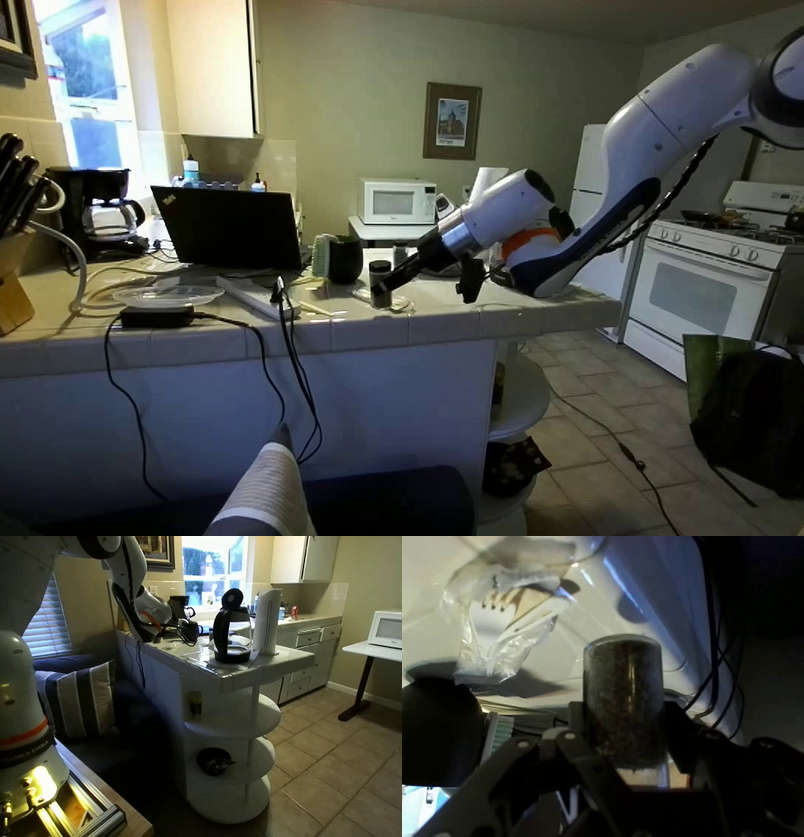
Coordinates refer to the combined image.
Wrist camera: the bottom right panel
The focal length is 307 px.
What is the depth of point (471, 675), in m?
0.264
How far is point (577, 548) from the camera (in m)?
0.133
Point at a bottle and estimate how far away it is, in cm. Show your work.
Pixel: (624, 674)
Opposite edges: (623, 634), (624, 769)
Size in pixels = sqrt((624 - 623)^2 + (769 - 634)^2) = 135 px
Actual size: about 6.3 cm
Depth = focal length * actual size / size in pixels = 307 * 6.3 / 135 = 14.3 cm
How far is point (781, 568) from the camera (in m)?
0.567
